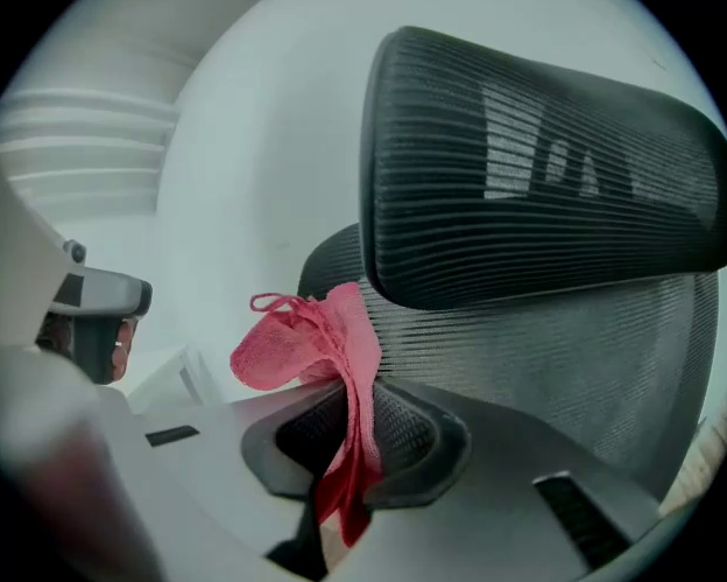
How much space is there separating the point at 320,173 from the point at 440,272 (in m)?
0.257

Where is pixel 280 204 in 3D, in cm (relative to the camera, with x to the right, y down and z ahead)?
(-14.5, -14.9, 27.1)

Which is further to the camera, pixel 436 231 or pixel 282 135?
pixel 282 135

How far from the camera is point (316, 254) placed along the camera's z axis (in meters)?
0.149

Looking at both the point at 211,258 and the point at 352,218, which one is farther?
the point at 211,258

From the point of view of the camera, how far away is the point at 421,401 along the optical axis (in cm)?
6.8

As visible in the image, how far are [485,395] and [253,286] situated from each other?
0.404 m

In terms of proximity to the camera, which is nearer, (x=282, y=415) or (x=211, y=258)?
(x=282, y=415)

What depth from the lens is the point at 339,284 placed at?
0.481 feet

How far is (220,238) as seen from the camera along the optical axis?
360mm

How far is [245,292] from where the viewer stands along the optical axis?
35.0cm

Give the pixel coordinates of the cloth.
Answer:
[312, 339]

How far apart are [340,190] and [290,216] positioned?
9.9 cm

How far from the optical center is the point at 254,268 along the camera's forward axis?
0.325 m

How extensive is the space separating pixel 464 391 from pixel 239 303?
1.456 feet

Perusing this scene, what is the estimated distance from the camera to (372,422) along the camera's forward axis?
9.4cm

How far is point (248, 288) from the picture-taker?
342 mm

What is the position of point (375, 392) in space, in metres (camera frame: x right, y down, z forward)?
(0.007, 0.059, 0.094)
